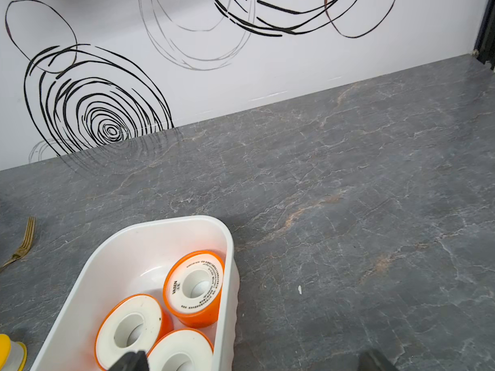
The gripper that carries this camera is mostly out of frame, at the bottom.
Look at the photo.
### Tell me whether the jaws would still fall short of the storage box @ 106,270 once pushed 0.097 metres along their axis. True or false?
True

### Sideways move to line up with the storage box @ 106,270, please.
0.162 metres to the left

